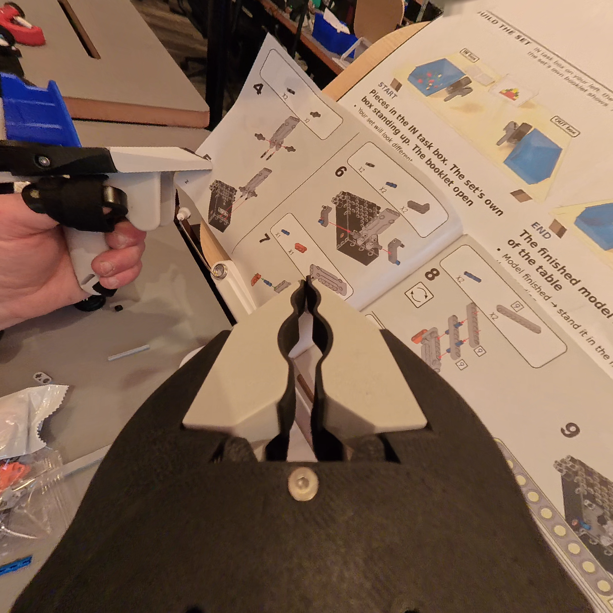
Prompt: Depth to the small grey rod located at (128, 352), please.
[A] 59.4 centimetres
[B] 28.5 centimetres
Response: B

Prompt: Would the propped instruction board located at (497, 99) be more than 8 centimetres from the camera in this shot?
[A] Yes
[B] No
Response: A

Prompt: between the torn plastic parts bag located at (29, 414) and pixel (480, 123) which is further from camera
[A] pixel (480, 123)
[B] the torn plastic parts bag located at (29, 414)
Response: B

Prompt: Pixel (194, 38) or pixel (227, 234), farther from camera?
[A] pixel (227, 234)
[B] pixel (194, 38)
Response: B

Prompt: Pixel (297, 210) — depth?
[A] 16.7 centimetres
[B] 9.8 centimetres
Response: A

Prompt: distance from camera to pixel (403, 172)?
[A] 29.5 centimetres
[B] 7.6 centimetres
[C] 15.0 centimetres
Response: C

Prompt: Estimate depth: pixel (294, 115).
[A] 8.1 centimetres
[B] 17.8 centimetres
Response: B

